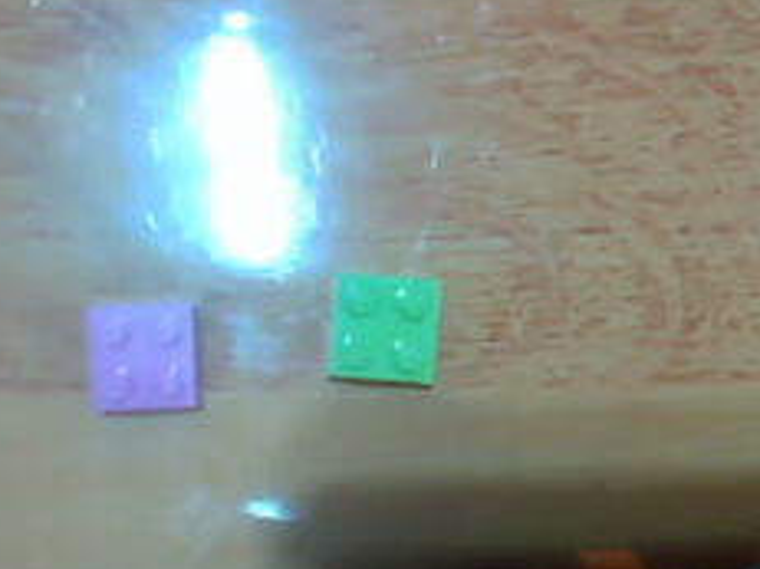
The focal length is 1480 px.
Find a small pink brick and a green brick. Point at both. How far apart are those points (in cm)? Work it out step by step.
Small pink brick: pixel (146, 343), depth ~ 22.4 cm
Green brick: pixel (386, 307), depth ~ 22.7 cm
Offset across the image ~ 3.7 cm
Depth offset = 22.7 - 22.4 = 0.3 cm
Straight-line distance = sqrt(offset across the image**2 + depth offset**2) = sqrt(3.7**2 + 0.3**2) = 3.7 cm
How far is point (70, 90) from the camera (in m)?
0.231
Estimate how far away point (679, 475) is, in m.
0.239
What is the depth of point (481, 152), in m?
0.236
